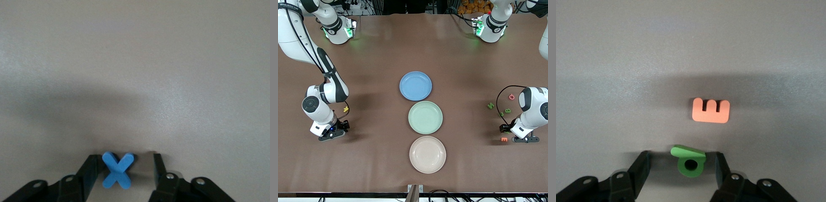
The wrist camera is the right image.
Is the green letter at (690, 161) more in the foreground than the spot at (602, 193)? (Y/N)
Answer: N
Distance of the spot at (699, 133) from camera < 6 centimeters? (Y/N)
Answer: N
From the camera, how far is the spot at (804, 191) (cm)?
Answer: approx. 15.7 centimeters
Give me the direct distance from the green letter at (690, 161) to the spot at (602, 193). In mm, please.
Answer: approx. 75 millimeters
